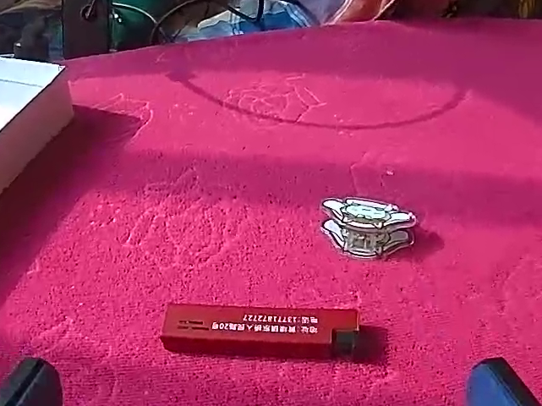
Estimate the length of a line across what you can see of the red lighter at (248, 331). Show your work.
True size ≈ 7.6 cm
Endpoints: (162, 329), (359, 334)
Size in the image = √((359 − 162)² + (334 − 329)²) = 197 px
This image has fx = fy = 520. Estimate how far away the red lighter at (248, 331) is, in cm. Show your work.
Distance = focal length × true size / size in the image = 520 × 7.6 / 197 = 20.1 cm
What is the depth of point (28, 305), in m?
0.225
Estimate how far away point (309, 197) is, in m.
0.264
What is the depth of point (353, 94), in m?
0.329
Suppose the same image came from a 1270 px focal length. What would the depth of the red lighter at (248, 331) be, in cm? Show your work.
Distance = focal length × true size / size in the image = 1270 × 7.6 / 197 = 49.0 cm
